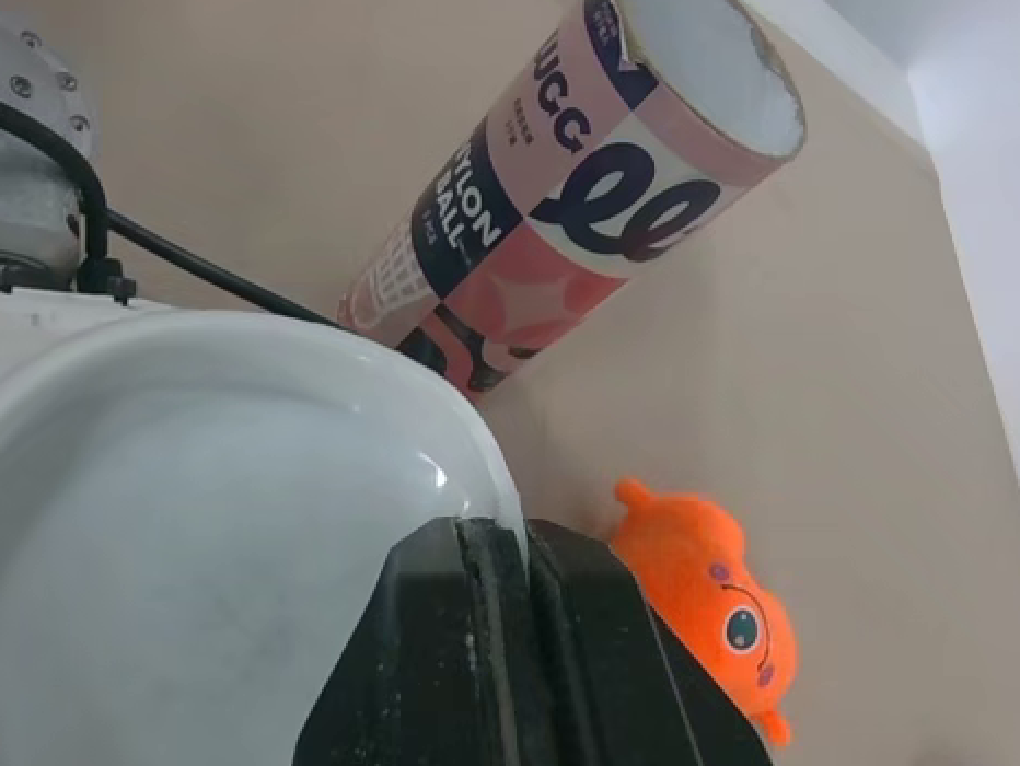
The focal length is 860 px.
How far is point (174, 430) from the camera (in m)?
0.100
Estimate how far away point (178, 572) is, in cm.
9.8
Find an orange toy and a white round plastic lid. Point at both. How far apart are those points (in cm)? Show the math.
Orange toy: at (684, 548), depth ~ 31.1 cm
White round plastic lid: at (152, 530), depth ~ 9.8 cm
Gap across the image ~ 12.8 cm
Depth gap = 31.1 - 9.8 = 21.3 cm
Straight-line distance = sqrt(gap across the image**2 + depth gap**2) = sqrt(12.8**2 + 21.3**2) = 24.9 cm
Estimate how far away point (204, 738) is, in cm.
9.4
